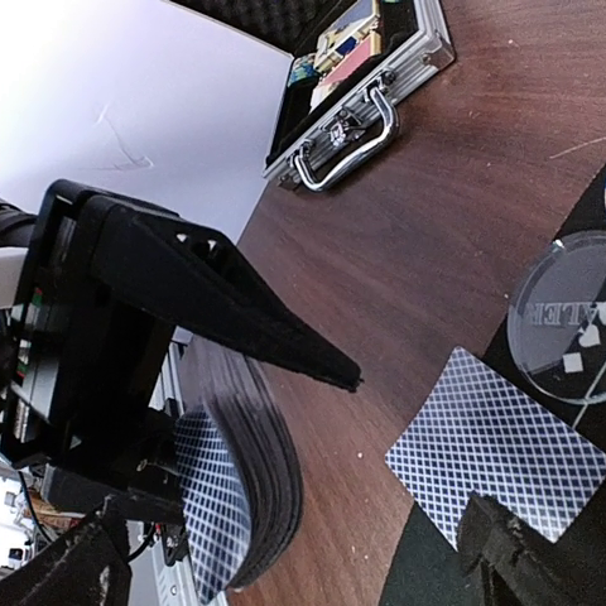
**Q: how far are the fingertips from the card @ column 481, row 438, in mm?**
About 91 mm straight-line.

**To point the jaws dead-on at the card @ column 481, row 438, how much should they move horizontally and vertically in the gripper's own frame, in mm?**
Move 71 mm to the right and 21 mm down.

